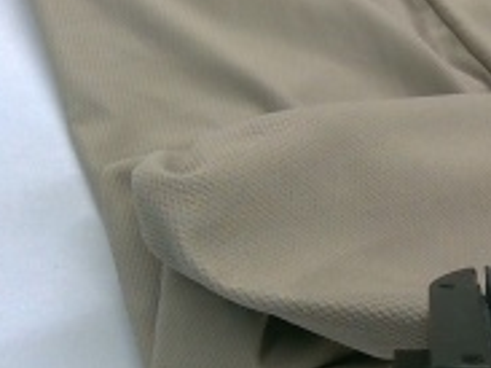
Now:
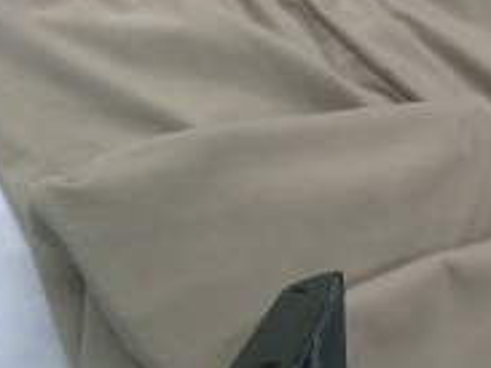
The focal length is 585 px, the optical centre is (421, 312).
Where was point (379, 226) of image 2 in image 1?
[479, 233]
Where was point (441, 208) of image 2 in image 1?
out of view
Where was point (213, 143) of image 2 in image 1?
[317, 126]
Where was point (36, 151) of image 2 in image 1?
[112, 107]
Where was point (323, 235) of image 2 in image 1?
[421, 238]
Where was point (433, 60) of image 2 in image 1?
out of view
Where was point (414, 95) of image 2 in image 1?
out of view
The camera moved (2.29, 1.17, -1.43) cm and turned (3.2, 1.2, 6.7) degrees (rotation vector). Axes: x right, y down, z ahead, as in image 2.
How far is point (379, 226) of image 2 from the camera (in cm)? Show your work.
Same point in image 1: (479, 233)
Lens distortion: small
Corrected for the turn = (479, 233) rotated by (-3.2, -1.2, -6.7) degrees = (459, 261)
Disparity in x = 459 - 379 = 80 px
Pixels from centre = 459 - 421 = 38 px
Depth = (focal length × move right - pixels from centre × move ahead) / disparity = (585 × 2.29 - 38 × (-1.43)) / 80 = (1339.65 - (-54.34)) / 80 = 1393.99 / 80 = 17.4 cm
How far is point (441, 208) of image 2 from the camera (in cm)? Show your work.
Same point in image 1: out of view, so can't triangulate
Depth ≈ 18.7 cm
